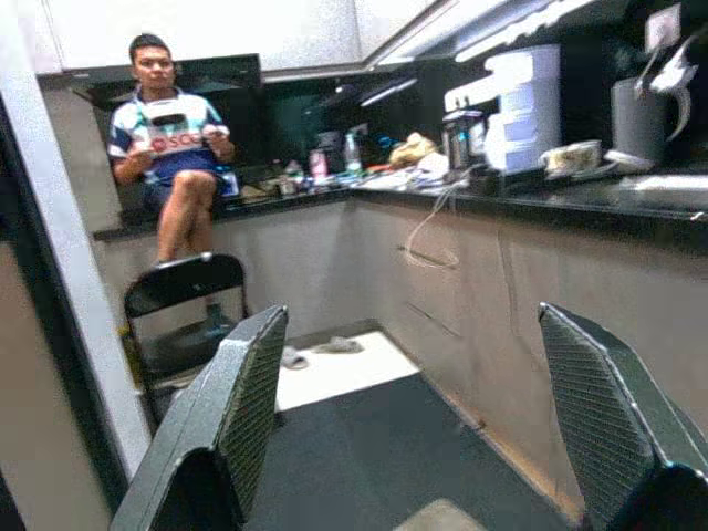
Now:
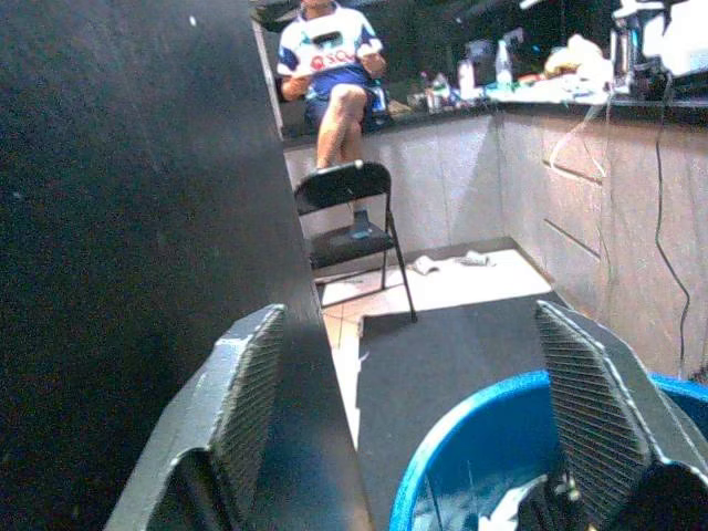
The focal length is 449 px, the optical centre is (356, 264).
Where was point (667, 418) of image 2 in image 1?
on the gripper
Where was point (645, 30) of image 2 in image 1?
[470, 133]
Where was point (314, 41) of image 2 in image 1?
[154, 123]
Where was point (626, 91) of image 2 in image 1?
[467, 186]
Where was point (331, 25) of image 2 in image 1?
[173, 108]
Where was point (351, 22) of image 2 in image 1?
[195, 107]
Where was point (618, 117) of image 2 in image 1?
[463, 209]
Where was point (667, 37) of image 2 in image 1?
[488, 140]
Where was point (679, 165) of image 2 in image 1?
[521, 254]
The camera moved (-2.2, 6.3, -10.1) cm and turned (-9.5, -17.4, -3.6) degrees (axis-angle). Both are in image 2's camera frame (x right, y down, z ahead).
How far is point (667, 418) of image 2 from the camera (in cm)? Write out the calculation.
Match in image 1: it moves with the camera, so can't triangulate
Depth ≈ 7.0 cm
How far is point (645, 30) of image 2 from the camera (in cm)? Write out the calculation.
Match in image 1: (470, 133)
Lens distortion: small
With the camera's turn undone = (470, 133) rotated by (9.5, 17.4, 3.6) degrees = (661, 34)
Disparity in x = 661 - 645 = 16 px
Pixels from centre = 661 - 356 = 305 px
Depth = (focal length * move right - pixels from centre * move ahead) / disparity = (449 * (-2.2) - 305 * (-10.1)) / 16 = (-987.8 - (-3080.5)) / 16 = 2092.7 / 16 = 130.8 cm
